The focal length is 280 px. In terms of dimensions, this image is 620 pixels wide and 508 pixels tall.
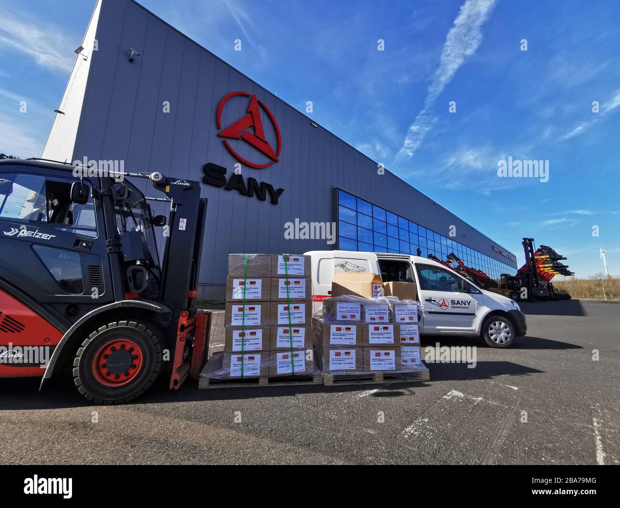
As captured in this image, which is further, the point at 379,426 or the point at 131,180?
the point at 131,180

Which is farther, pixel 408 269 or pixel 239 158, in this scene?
pixel 239 158

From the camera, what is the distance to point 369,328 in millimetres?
4125

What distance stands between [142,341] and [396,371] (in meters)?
3.33

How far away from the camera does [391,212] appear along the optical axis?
81.7 feet

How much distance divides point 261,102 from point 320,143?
485cm

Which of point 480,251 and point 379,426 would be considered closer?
point 379,426

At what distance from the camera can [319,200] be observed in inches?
733

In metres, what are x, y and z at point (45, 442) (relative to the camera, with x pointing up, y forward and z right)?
(-1.50, 2.26, -2.11)

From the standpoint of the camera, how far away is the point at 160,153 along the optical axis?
12102 millimetres

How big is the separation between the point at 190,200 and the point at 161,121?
10.9m

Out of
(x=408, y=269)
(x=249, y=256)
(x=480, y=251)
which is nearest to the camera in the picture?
(x=249, y=256)

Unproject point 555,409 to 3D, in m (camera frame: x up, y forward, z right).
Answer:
(-1.75, 3.20, 2.77)

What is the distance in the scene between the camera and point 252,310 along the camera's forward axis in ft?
12.5

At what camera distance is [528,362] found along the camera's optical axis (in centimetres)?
519

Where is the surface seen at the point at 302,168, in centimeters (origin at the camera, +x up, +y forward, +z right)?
(536, 1772, -46)

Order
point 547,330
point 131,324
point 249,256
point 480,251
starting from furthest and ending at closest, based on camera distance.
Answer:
1. point 480,251
2. point 547,330
3. point 249,256
4. point 131,324

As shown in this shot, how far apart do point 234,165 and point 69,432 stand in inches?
530

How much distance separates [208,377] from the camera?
3.59 meters

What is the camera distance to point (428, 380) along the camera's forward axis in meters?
4.15

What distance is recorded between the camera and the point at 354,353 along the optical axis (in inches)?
159

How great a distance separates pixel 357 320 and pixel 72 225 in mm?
3800
